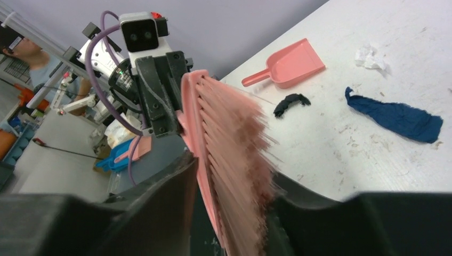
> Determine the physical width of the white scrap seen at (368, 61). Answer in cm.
5.3cm.
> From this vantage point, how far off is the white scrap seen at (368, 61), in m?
0.468m.
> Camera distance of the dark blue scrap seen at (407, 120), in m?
0.358m.
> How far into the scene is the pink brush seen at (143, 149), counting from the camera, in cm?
89.3cm.
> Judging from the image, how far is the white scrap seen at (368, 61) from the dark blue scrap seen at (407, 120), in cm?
16.6cm.
